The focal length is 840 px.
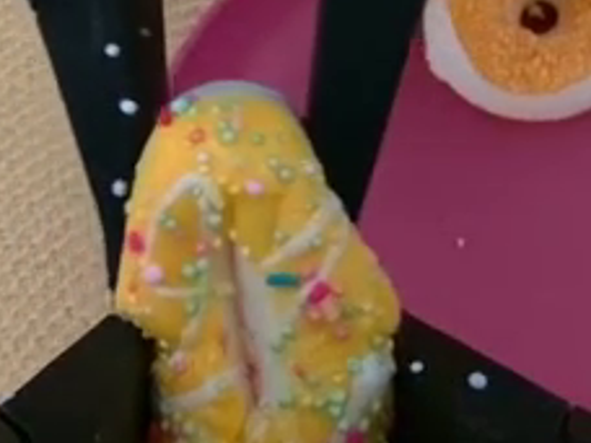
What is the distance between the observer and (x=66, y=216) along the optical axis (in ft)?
0.759

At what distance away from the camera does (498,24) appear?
0.645 ft

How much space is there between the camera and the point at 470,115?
21.1 cm

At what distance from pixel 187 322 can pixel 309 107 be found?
2.7cm

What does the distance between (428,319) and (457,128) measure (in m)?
0.047

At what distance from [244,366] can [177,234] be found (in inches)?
0.62

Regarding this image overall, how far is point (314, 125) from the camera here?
95 mm

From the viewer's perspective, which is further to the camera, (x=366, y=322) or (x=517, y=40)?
(x=517, y=40)

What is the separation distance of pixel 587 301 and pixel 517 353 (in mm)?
19

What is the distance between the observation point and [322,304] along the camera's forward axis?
8.7 cm

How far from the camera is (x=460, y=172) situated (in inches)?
8.24

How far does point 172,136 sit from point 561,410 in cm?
4.6

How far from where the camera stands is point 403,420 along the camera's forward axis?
0.299 ft

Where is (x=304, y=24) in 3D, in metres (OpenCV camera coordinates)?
(0.002, -0.051, 0.216)

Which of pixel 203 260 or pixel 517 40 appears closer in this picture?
pixel 203 260

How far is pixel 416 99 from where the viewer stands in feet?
0.702

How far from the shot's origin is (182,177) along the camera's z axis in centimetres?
8.8

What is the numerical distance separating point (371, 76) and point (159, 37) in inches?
1.27

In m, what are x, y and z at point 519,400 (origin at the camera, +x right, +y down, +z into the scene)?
(0.020, 0.016, 0.080)

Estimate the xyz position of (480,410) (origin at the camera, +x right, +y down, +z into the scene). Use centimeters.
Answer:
(1.6, 1.6, 7.8)
